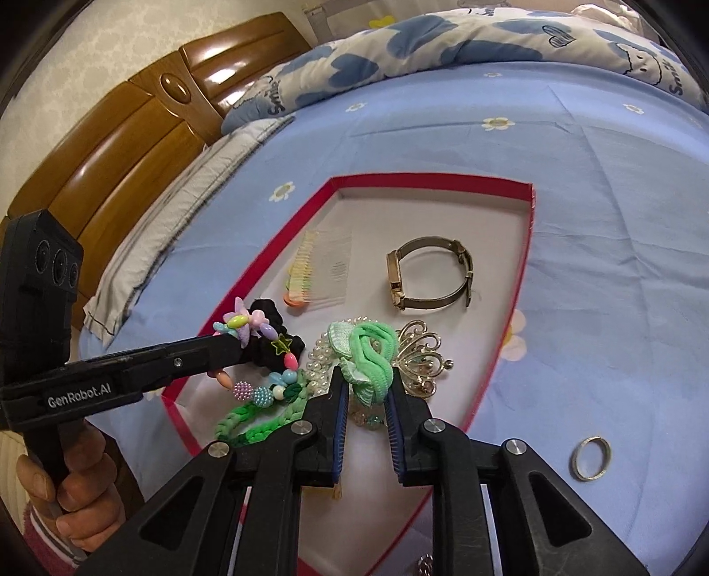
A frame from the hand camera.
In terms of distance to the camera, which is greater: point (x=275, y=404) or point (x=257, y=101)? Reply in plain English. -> The farther one is point (x=257, y=101).
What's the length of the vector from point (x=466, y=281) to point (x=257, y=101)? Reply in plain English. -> approx 91.3 centimeters
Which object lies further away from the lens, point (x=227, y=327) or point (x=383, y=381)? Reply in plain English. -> Point (x=227, y=327) is further.
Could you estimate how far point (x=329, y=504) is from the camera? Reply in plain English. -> Roughly 12.1 centimeters from the viewpoint.
